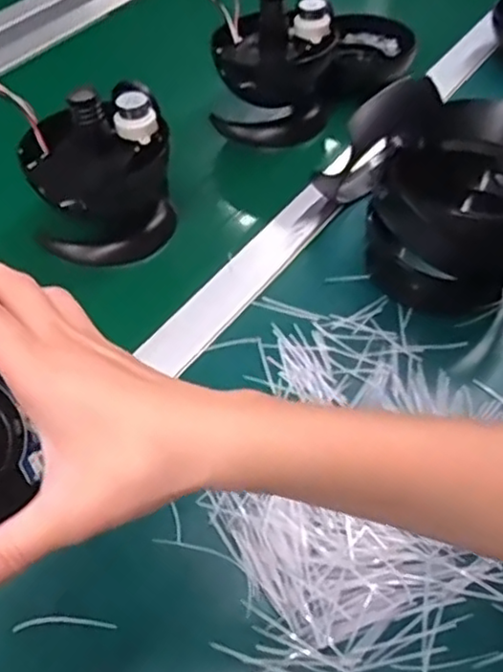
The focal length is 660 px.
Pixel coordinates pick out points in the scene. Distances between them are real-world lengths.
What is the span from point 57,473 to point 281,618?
0.175 metres

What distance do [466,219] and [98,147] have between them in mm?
285

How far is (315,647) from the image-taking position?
1.080 ft

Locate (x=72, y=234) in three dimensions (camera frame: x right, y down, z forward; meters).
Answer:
(-0.151, -0.083, 0.565)

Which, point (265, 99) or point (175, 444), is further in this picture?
point (265, 99)

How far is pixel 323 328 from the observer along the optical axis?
49.3cm

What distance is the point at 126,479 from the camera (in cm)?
22.4

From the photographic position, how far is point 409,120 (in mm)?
524

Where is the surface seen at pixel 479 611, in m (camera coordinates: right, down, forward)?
(0.124, 0.150, 0.346)

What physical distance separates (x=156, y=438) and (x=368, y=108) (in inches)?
14.81

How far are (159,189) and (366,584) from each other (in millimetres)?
386

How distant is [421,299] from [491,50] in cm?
41.3

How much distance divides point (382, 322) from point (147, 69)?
1.828 feet

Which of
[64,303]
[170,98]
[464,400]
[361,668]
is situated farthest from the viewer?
[170,98]

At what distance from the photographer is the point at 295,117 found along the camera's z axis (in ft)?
2.251

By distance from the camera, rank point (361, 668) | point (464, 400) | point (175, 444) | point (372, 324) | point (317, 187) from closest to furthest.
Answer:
point (175, 444) < point (361, 668) < point (464, 400) < point (372, 324) < point (317, 187)

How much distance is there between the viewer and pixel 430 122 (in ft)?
1.731

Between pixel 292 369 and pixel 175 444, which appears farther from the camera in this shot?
pixel 292 369

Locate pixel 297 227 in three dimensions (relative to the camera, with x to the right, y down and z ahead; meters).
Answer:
(0.040, -0.092, 0.597)

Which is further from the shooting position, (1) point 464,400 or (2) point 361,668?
(1) point 464,400

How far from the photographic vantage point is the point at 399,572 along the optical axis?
359mm

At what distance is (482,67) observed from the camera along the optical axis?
77.8cm

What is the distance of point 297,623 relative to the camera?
1.110ft
